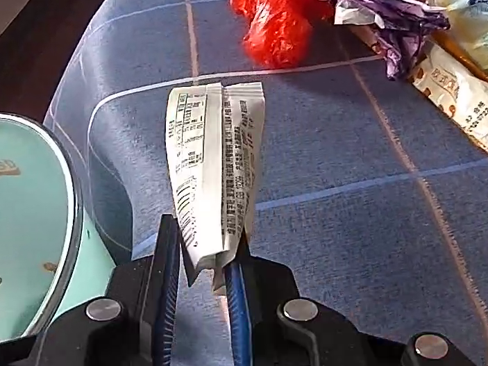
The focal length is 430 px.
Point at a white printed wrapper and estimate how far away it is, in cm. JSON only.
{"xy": [214, 164], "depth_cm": 12.1}
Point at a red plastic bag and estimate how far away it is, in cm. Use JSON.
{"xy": [280, 0], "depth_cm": 22.0}
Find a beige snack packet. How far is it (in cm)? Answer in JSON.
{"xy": [469, 103], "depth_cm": 17.7}
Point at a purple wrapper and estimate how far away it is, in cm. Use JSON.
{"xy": [391, 10], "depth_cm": 19.8}
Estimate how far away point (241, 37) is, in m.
0.266
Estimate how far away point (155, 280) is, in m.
0.090
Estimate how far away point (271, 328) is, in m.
0.076
